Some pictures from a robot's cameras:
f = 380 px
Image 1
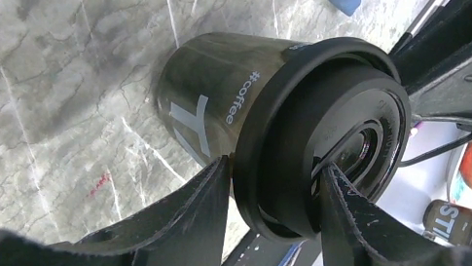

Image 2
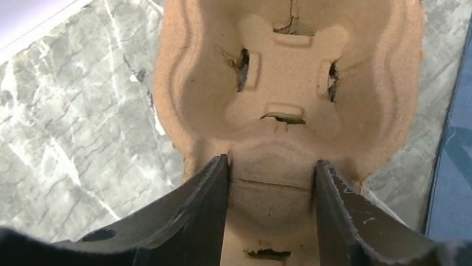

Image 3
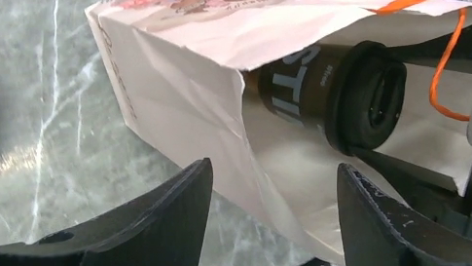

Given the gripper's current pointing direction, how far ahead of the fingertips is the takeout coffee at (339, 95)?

3.8 inches or so.

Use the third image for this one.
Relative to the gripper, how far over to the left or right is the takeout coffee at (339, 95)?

1.5 inches right, more or less.

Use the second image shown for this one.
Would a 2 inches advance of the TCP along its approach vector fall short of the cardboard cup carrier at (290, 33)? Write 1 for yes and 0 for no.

1

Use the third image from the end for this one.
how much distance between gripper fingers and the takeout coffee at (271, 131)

Around 1.0 inches to the takeout coffee at (271, 131).

